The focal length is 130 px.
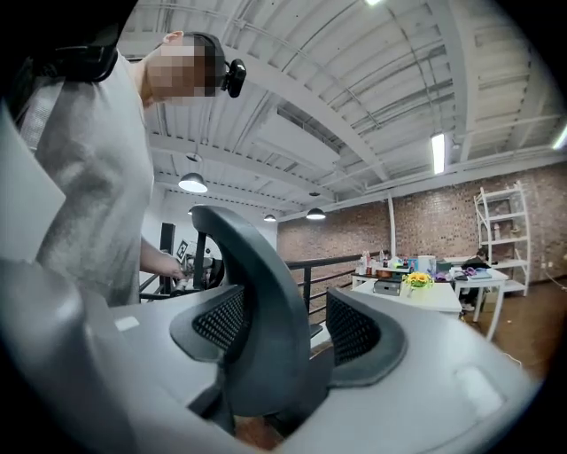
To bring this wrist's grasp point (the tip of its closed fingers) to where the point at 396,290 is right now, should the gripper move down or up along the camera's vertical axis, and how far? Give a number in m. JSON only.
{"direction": "down", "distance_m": 0.426}

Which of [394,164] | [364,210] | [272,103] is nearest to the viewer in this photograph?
[272,103]

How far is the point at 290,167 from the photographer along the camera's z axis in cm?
314.9

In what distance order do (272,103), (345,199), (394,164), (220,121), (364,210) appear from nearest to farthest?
1. (272,103)
2. (220,121)
3. (394,164)
4. (364,210)
5. (345,199)

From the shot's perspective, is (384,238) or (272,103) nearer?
(272,103)

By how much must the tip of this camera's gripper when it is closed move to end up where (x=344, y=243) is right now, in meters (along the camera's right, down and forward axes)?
(1.965, 0.599, 4.041)

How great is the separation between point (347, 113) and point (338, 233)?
11.674 ft

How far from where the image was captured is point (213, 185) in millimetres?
4027

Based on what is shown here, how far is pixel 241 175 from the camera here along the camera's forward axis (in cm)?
359.3

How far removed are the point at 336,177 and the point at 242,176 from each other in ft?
8.500

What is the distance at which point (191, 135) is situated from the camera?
1957 millimetres

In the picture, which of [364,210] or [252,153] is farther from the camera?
[364,210]

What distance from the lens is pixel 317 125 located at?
6.055 feet

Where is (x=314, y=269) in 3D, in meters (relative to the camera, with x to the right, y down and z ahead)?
(1.184, 1.817, 5.113)

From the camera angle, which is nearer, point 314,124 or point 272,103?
point 272,103

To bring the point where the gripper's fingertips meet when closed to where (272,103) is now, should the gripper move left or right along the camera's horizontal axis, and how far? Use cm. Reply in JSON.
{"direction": "left", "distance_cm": 15.8}

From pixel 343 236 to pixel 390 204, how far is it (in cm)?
176.5

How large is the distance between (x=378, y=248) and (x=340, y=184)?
2190mm

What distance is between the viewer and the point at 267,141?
1.952 m

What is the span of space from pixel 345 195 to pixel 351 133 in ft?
9.226

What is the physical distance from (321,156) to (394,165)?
6.709 ft

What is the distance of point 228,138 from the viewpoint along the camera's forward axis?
2170 millimetres

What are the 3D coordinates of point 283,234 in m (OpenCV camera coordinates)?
(-0.018, 0.575, 6.930)

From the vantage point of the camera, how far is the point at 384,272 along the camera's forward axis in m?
1.317

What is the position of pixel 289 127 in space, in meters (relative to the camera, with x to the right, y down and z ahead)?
(0.069, -1.333, 1.626)

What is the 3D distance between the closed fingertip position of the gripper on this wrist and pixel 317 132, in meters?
2.372

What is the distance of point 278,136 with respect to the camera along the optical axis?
5.890 feet
